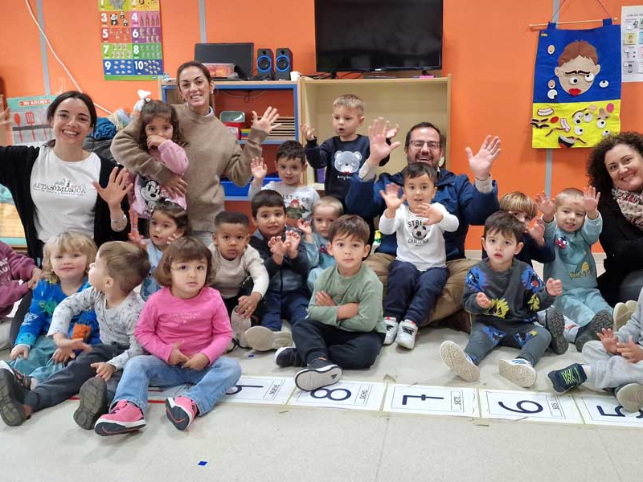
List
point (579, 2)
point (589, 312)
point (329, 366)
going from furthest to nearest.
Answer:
point (579, 2) → point (589, 312) → point (329, 366)

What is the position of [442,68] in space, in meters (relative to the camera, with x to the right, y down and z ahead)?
(0.92, -1.31, 4.55)

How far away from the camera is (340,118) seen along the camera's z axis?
11.2ft

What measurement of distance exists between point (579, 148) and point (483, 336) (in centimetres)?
248

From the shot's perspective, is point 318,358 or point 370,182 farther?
point 370,182

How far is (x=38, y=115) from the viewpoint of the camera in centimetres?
531

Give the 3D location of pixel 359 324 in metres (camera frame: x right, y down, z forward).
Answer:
(0.16, 0.35, 2.52)

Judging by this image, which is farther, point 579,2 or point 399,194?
point 579,2

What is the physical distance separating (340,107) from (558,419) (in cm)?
208

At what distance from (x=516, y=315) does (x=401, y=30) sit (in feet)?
8.59

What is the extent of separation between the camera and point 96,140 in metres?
4.24

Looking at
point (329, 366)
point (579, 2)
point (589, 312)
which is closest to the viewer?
point (329, 366)

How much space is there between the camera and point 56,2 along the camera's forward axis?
5.16 metres

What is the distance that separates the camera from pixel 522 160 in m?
4.57

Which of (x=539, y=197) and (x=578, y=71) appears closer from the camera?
(x=539, y=197)

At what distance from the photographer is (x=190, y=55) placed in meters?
4.96

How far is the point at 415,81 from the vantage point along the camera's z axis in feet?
14.2

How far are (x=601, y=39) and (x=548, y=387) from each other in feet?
9.78

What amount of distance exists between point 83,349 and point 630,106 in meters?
3.95

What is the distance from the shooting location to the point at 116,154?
2.98 meters

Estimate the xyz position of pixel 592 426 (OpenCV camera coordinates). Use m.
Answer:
(0.90, 0.61, 1.96)

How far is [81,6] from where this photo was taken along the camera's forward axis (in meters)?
5.12

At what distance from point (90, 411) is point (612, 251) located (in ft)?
7.94
